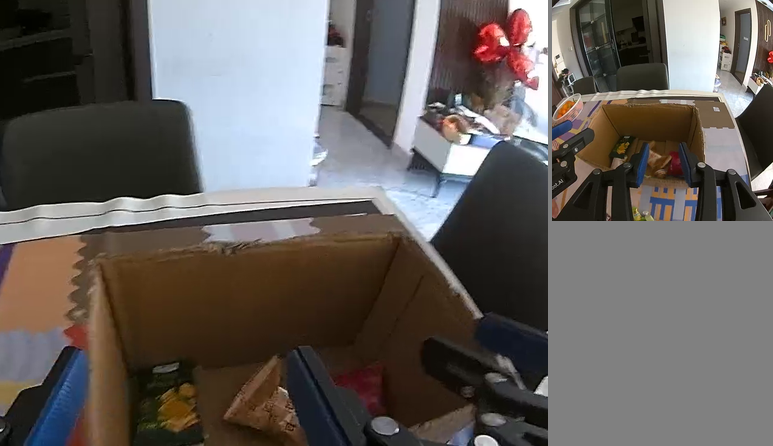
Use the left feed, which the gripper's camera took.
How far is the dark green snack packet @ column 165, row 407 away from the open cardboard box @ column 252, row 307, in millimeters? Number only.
103
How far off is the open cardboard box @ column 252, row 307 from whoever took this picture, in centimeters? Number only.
28.0
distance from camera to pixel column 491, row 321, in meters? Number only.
0.168
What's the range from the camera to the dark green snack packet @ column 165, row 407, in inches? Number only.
9.8
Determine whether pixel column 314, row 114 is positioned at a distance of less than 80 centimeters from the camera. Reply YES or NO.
NO
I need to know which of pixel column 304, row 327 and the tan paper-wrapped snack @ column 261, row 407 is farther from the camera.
pixel column 304, row 327
